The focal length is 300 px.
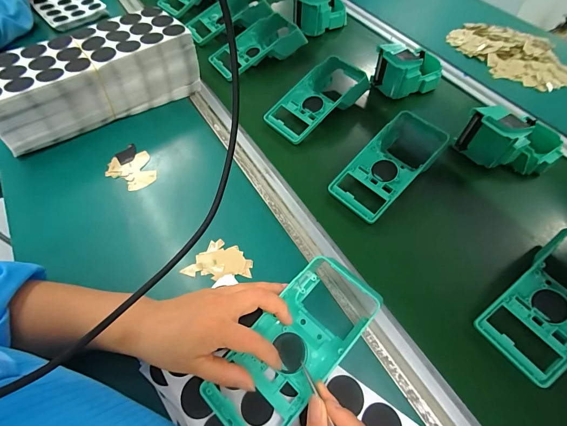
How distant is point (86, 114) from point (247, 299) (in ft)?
1.294

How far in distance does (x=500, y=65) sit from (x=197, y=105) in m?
0.590

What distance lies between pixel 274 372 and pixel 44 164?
458 mm

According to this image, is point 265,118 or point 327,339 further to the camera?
point 265,118

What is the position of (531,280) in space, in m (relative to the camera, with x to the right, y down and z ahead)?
(0.276, 0.076, 0.337)

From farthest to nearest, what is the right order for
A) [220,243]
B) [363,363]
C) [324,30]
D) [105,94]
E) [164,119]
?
[324,30] → [164,119] → [105,94] → [220,243] → [363,363]

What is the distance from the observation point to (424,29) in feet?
2.656

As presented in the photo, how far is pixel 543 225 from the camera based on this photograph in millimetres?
415

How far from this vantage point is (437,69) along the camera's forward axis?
1.790 ft

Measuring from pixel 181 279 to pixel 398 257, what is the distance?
0.897 ft

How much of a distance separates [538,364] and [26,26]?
39.82 inches

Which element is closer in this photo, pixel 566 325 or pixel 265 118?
pixel 566 325

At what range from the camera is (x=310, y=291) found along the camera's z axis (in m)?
0.344

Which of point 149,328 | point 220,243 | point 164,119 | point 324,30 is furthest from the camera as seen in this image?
point 324,30

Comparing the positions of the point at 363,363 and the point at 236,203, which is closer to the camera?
the point at 363,363

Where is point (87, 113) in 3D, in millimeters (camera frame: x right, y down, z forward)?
(-296, -151, 457)

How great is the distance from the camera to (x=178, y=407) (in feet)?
0.897

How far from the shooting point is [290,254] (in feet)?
1.239

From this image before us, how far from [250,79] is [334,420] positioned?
1.831 ft

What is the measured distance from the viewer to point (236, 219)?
40.3cm

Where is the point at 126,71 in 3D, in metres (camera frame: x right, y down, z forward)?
(-0.235, -0.213, 0.452)

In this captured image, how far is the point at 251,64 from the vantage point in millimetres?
574

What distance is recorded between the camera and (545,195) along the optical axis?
437mm
